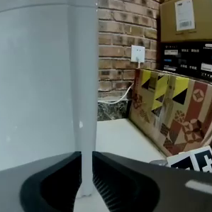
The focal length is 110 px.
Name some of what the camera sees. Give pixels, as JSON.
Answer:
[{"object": "cabinet door", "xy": [83, 95]}]

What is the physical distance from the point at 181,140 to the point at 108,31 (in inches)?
21.89

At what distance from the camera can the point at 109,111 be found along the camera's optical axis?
61.7 cm

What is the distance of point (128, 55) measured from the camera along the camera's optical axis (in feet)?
1.777

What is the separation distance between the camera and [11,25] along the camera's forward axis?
66 millimetres

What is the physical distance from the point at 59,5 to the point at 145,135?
1.859ft

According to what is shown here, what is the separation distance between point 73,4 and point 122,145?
48.4 centimetres

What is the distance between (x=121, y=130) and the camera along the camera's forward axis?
1.849 feet

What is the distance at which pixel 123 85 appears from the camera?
60.3 cm

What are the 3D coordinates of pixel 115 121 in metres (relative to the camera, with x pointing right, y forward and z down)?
(0.055, 0.629, 0.091)

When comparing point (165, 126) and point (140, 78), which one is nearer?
point (165, 126)

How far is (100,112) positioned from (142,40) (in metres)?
0.466

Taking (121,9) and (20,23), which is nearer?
(20,23)

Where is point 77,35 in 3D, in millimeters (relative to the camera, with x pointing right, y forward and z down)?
(-28, 100, -77)

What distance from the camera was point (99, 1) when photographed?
387mm

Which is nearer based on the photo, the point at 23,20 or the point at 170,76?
the point at 23,20

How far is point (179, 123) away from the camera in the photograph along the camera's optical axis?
346 mm

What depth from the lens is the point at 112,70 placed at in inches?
21.65
